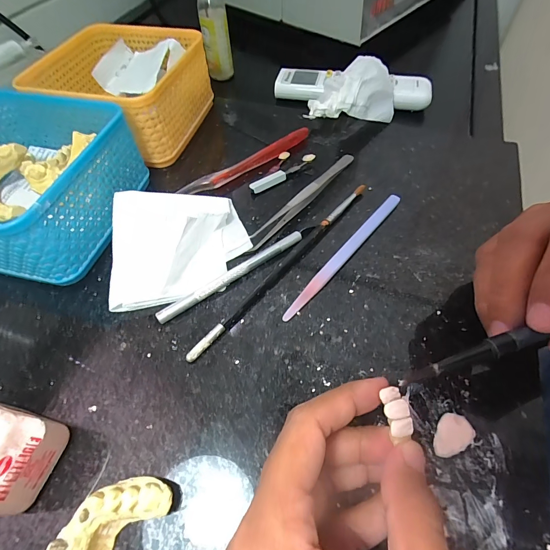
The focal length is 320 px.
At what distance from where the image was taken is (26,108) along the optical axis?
0.260 metres

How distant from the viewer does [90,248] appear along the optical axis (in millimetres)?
228

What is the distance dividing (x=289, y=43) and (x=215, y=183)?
35.8 centimetres

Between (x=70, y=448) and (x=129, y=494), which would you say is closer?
(x=129, y=494)

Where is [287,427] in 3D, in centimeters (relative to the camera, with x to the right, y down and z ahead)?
(0.5, 5.9, 12.2)

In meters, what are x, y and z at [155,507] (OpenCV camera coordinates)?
(-0.054, 0.105, 0.143)

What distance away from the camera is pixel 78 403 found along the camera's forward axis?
0.595ft

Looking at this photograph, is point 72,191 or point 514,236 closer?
point 514,236

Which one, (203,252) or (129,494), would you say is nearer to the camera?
(129,494)

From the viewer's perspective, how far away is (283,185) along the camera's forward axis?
276 mm

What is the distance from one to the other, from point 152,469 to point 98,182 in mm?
187

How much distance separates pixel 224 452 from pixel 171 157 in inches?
9.66

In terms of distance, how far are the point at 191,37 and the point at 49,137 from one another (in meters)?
0.162

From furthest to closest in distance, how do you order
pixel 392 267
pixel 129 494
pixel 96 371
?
pixel 392 267
pixel 96 371
pixel 129 494

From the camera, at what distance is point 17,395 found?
0.185 meters

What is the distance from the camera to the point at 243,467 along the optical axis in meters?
0.161

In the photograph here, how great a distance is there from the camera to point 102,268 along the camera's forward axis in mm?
233

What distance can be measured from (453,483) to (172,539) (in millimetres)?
136

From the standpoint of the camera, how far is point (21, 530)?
150 millimetres

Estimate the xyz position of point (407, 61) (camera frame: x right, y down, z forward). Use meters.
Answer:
(0.218, -0.353, 0.523)

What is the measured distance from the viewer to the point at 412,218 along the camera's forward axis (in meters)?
0.248

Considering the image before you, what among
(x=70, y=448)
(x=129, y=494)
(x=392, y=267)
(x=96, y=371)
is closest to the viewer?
(x=129, y=494)

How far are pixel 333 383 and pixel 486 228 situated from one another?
6.72 inches
